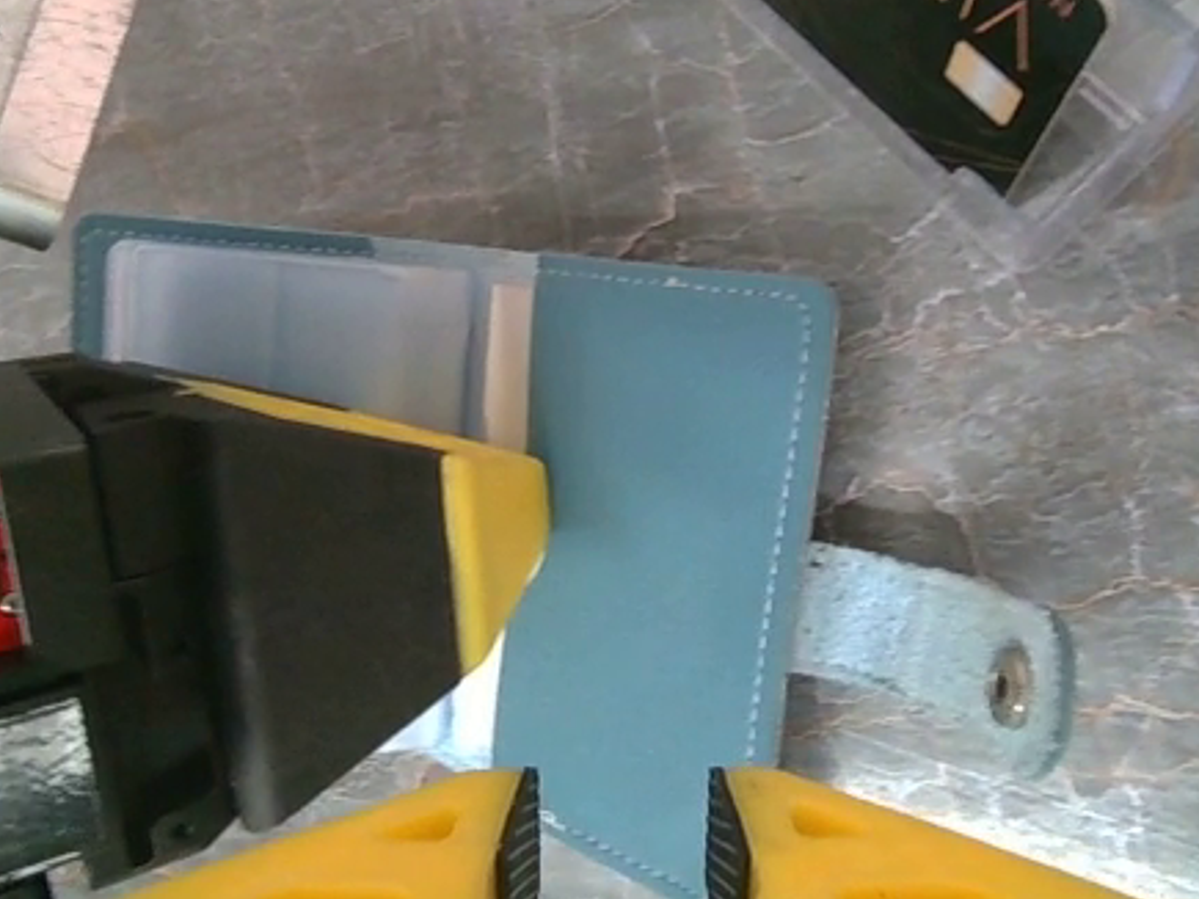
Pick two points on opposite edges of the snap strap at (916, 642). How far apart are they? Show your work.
True span ≈ 4.3 cm
Endpoints: (803, 594), (1069, 708)
Apparent span = sqrt((1069 - 803)^2 + (708 - 594)^2) = 289 px
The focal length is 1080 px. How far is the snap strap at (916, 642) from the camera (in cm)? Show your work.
Depth = focal length * true span / apparent span = 1080 * 4.3 / 289 = 16.1 cm
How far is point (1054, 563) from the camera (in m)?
0.167
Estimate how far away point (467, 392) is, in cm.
19.7
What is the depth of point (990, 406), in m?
0.169
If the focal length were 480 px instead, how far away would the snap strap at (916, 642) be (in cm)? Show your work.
Depth = focal length * true span / apparent span = 480 * 4.3 / 289 = 7.1 cm
